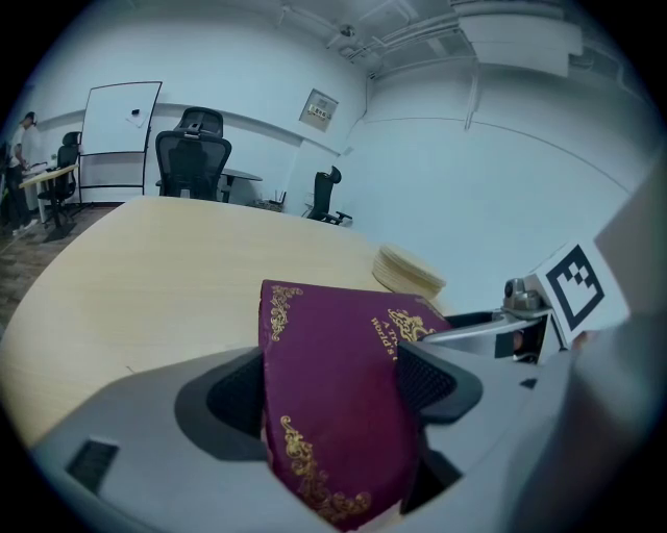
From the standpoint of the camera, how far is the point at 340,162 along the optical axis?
234.5 cm

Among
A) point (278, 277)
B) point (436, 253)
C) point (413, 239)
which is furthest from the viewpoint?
point (413, 239)

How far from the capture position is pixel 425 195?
1.327m

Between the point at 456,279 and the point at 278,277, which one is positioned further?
the point at 456,279

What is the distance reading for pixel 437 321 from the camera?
6.30 inches

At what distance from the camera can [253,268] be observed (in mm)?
258

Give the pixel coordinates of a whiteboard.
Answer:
[121,141]

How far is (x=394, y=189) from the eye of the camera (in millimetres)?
1608

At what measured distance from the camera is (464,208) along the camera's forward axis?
3.457 ft

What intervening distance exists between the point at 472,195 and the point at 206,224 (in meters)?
1.683

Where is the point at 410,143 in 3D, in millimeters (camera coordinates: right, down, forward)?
(856, -1414, 1394)

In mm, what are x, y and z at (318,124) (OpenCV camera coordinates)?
(-237, -2148, 1851)

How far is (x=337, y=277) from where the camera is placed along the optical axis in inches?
13.45

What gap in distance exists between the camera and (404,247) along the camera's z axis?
1531 mm

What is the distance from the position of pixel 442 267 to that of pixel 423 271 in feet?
3.808

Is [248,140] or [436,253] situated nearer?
[436,253]

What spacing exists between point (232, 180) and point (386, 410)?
90.70 inches

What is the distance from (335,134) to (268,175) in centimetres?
123.5
